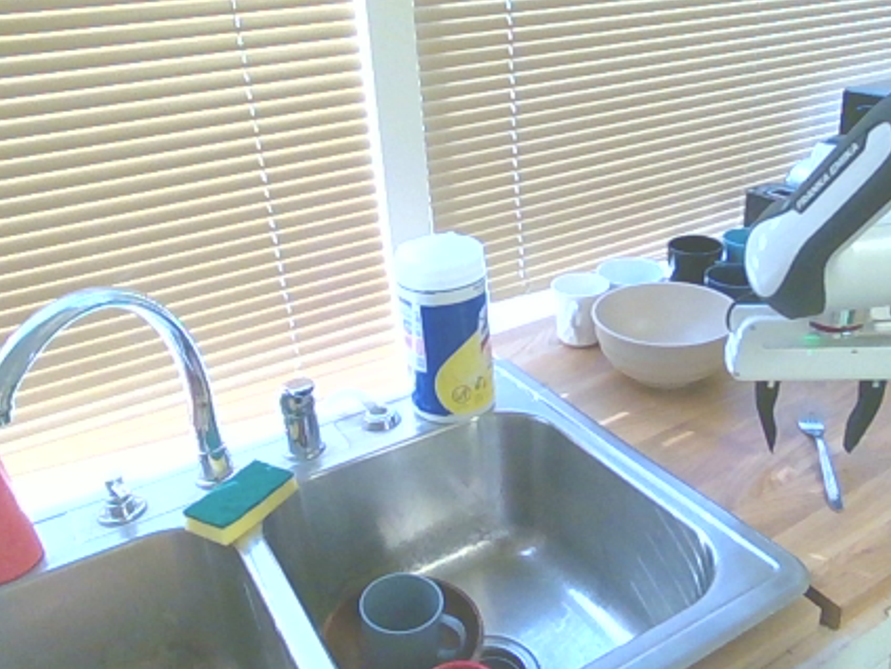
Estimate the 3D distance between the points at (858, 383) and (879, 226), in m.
0.261
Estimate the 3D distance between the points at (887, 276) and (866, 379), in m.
0.224
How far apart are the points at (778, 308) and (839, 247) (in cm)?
8.2
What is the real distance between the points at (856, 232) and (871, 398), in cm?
32.7
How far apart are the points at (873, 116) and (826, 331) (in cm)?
30.3
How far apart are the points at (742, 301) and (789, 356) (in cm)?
7.5
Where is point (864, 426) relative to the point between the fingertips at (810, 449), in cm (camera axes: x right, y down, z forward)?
4.6, -3.0, -3.0
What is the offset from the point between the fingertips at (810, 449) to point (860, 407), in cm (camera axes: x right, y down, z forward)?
3.7, -5.2, -4.0
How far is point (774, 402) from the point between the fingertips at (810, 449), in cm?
8.3
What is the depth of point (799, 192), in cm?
64.4
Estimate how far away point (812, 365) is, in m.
0.845
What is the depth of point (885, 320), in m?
0.801
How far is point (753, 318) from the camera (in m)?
0.829
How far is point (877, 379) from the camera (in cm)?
85.5
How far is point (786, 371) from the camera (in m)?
0.850
